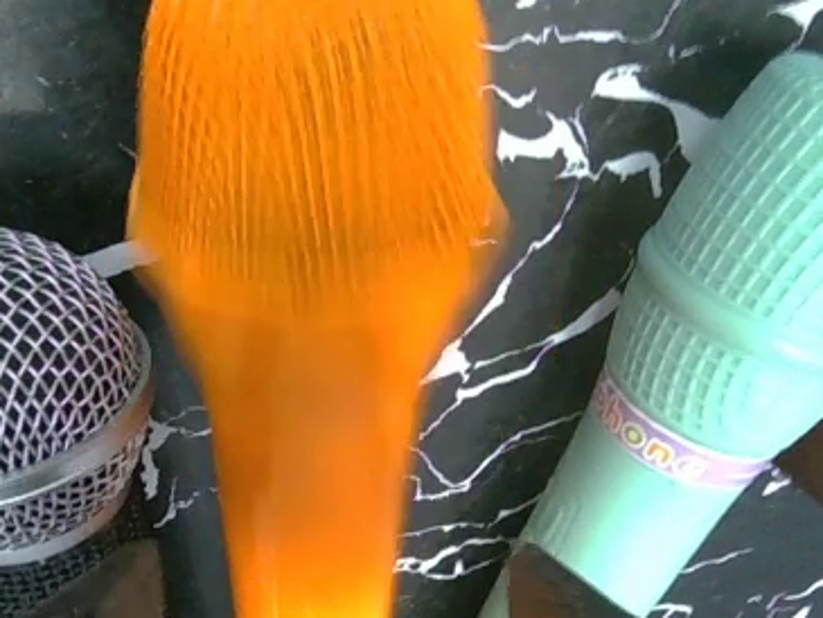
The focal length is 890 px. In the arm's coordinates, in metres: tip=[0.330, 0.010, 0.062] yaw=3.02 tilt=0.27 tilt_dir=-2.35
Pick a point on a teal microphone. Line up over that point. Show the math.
Teal microphone: at (745, 343)
Spot straight below the gripper: (330, 559)
Offset right in the image ≈ 0.071 m
Offset up in the image ≈ 0.031 m
Image right, in the arm's axes = (cos(yaw), sin(yaw)) = (cos(3.02), sin(3.02)) = (-0.993, 0.121)
Image up, in the arm's axes = (-sin(yaw), cos(yaw)) = (-0.121, -0.993)
Move = offset right * image right + offset up * image up = 0.071 * (-0.993, 0.121) + 0.031 * (-0.121, -0.993) = (-0.074, -0.022) m
New position = tip + move = (0.330, 0.010) + (-0.074, -0.022) = (0.256, -0.012) m
Distance to move = sqrt((-0.074)^2 + (-0.022)^2) = 0.077 m
Lined up before moving (within 0.02 m)? 0.077 >= 0.02, so no
